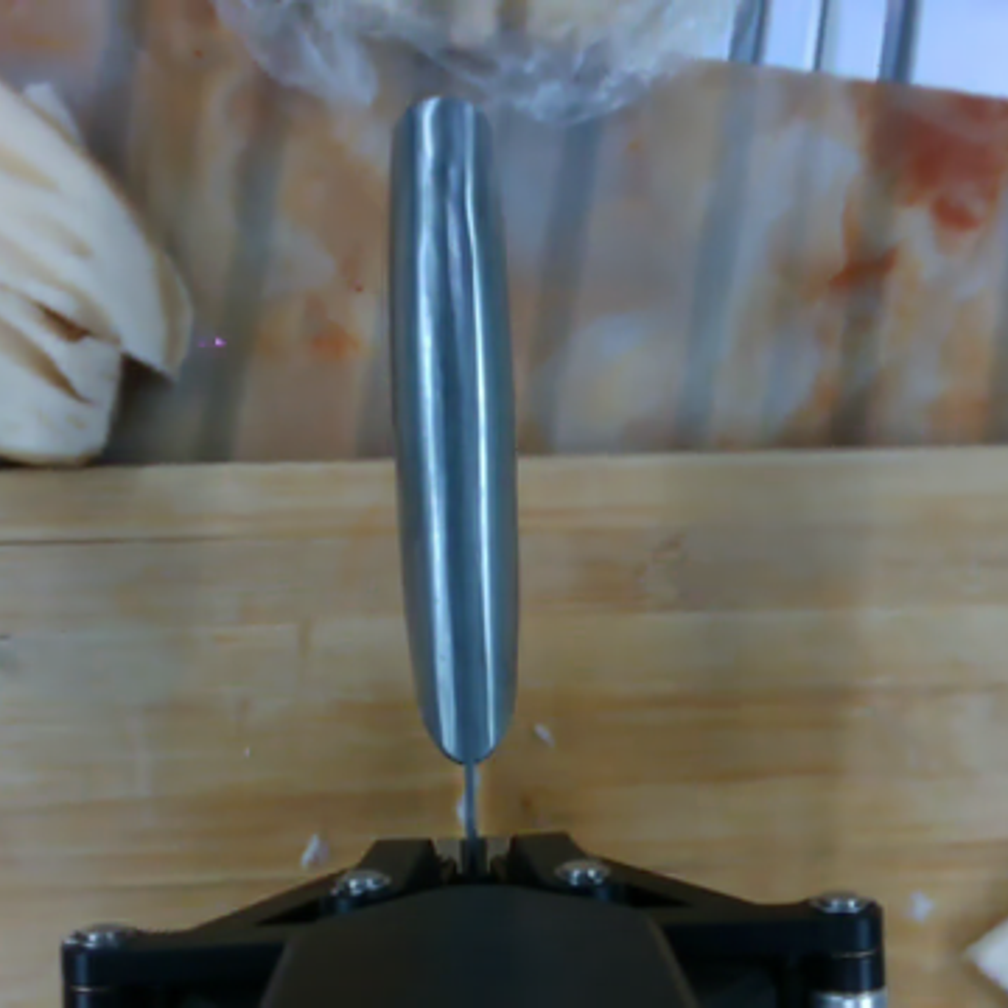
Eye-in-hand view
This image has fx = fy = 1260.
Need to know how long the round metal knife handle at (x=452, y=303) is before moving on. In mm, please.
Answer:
About 86 mm
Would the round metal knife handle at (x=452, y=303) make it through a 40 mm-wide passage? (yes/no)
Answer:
Yes
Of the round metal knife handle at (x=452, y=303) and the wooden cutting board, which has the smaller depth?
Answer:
The round metal knife handle
